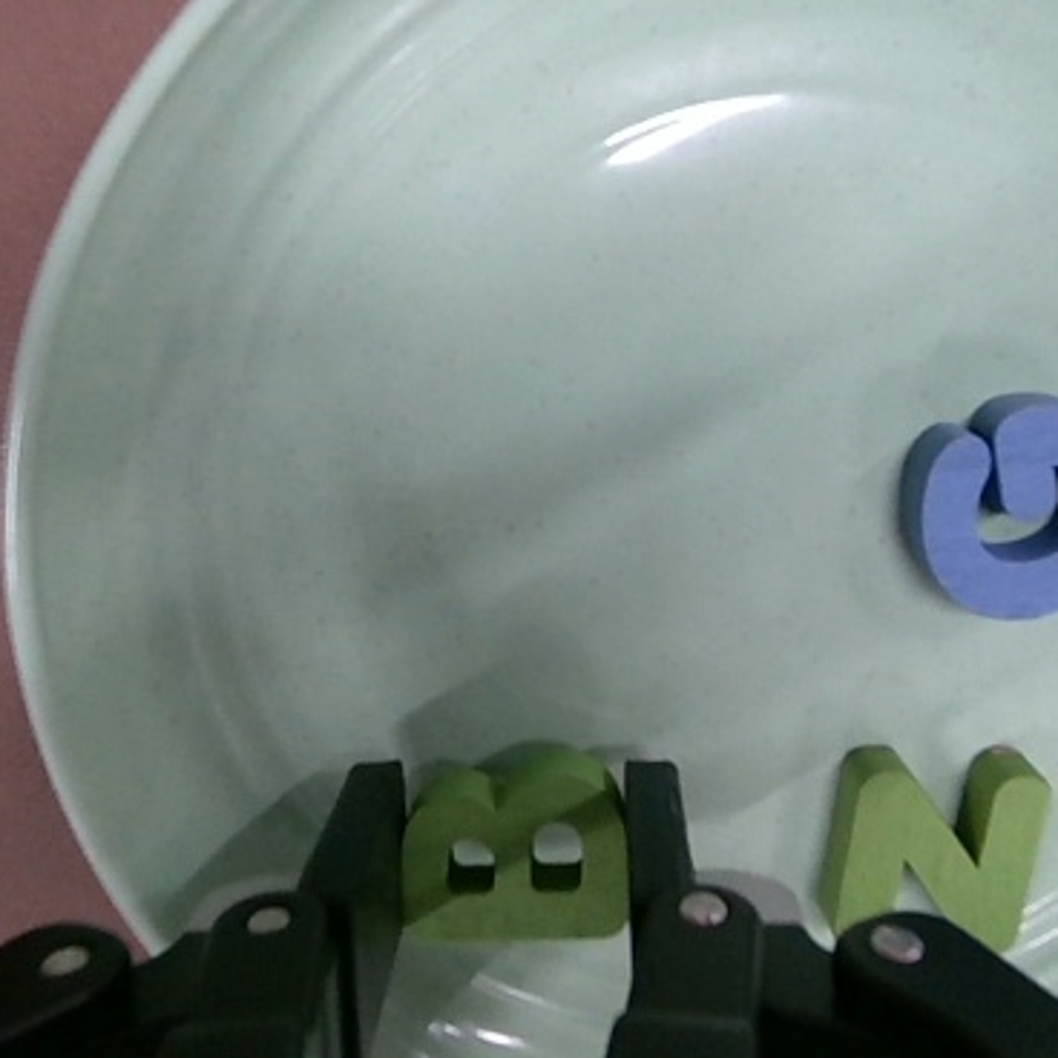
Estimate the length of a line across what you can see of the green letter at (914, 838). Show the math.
Actual span: about 3.0 cm
Edge pixels: (833, 828), (1036, 853)
Apparent span = sqrt((1036 - 833)^2 + (853 - 828)^2) = 205 px
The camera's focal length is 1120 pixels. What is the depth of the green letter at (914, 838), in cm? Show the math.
Depth = focal length * actual span / apparent span = 1120 * 3.0 / 205 = 16.4 cm
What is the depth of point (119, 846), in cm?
14.1
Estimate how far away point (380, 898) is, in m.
0.137
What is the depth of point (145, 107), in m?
0.118
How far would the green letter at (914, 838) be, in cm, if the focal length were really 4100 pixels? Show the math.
Depth = focal length * actual span / apparent span = 4100 * 3.0 / 205 = 60.0 cm
